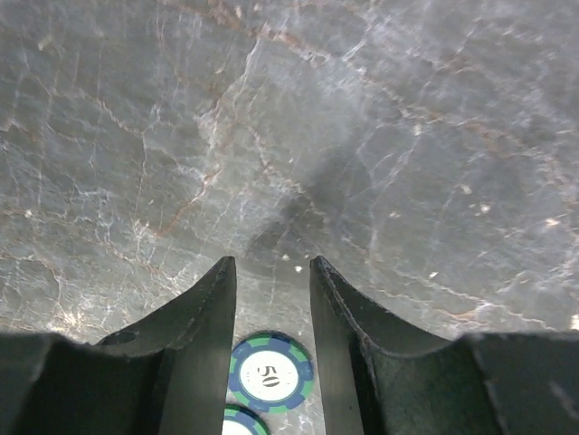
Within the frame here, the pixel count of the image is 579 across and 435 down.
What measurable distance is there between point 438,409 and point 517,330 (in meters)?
0.152

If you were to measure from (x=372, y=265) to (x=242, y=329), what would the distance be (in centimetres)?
6.5

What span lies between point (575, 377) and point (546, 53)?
0.146 m

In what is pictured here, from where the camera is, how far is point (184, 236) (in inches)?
6.56

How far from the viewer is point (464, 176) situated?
153mm

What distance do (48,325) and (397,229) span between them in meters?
0.168

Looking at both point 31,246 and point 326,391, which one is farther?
point 31,246

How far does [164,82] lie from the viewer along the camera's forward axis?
0.498ft

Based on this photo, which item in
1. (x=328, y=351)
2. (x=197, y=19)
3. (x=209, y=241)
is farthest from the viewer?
(x=209, y=241)

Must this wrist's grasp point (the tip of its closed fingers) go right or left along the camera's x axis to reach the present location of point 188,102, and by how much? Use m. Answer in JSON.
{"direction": "left", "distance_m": 0.033}

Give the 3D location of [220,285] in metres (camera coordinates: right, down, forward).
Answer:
(-0.019, 0.019, 0.110)

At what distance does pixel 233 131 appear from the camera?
155mm

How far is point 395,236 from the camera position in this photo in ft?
0.525

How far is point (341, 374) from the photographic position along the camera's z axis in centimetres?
7.8

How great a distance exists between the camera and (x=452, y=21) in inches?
5.51

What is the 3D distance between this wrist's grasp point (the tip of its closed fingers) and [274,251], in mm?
16

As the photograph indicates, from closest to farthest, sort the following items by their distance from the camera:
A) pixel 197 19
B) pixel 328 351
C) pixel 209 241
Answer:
1. pixel 328 351
2. pixel 197 19
3. pixel 209 241

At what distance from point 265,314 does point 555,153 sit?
0.131 m

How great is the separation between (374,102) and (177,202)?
8.8 cm

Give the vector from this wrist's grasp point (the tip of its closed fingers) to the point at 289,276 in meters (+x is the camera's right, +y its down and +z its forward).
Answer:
(0.007, 0.008, 0.018)

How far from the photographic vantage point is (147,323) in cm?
8.3

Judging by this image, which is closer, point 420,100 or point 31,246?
point 420,100

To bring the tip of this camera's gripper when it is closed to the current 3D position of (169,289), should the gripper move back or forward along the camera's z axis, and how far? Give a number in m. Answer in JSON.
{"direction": "forward", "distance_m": 0.024}

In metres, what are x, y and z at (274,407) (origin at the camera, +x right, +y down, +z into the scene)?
(-0.007, 0.090, 0.184)

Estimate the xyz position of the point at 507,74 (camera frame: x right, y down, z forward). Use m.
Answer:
(0.078, -0.051, 0.143)

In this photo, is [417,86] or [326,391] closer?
[326,391]

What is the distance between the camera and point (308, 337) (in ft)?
0.571
